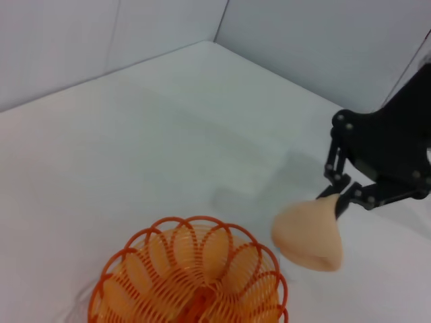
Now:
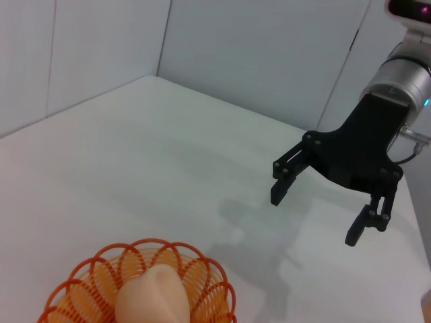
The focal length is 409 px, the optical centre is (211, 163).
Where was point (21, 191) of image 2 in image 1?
[78, 148]
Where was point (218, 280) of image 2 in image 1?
[269, 269]
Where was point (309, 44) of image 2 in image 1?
[382, 25]
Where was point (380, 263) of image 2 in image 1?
[429, 269]
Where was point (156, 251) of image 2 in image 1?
[209, 229]
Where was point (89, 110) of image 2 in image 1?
[146, 71]
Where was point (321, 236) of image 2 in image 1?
[371, 233]
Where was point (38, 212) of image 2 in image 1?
[93, 171]
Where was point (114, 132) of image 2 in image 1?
[169, 97]
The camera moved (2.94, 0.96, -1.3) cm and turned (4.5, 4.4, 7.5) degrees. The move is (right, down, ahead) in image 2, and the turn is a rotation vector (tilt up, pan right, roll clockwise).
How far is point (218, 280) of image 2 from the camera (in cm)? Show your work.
Same point in image 1: (269, 269)
Lens distortion: small
Without the rotation = (269, 269) rotated by (-4.5, -4.4, -7.5) degrees = (254, 296)
Disparity in x = 254 − 218 = 36 px
Pixels from centre = 254 − 211 = 43 px
Depth = (focal length × move right − pixels from centre × move ahead) ÷ disparity = (409 × 2.94 − 43 × (-1.3)) ÷ 36 = (1202.46 − (-55.9)) ÷ 36 = 1258.36 ÷ 36 = 35.0 cm
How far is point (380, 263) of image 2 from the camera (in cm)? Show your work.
Same point in image 1: (429, 269)
Lens distortion: small
Without the rotation = (429, 269) rotated by (-4.5, -4.4, -7.5) degrees = (408, 272)
Disparity in x = 408 − 380 = 28 px
Pixels from centre = 408 − 211 = 197 px
Depth = (focal length × move right − pixels from centre × move ahead) ÷ disparity = (409 × 2.94 − 197 × (-1.3)) ÷ 28 = (1202.46 − (-256.1)) ÷ 28 = 1458.56 ÷ 28 = 52.1 cm
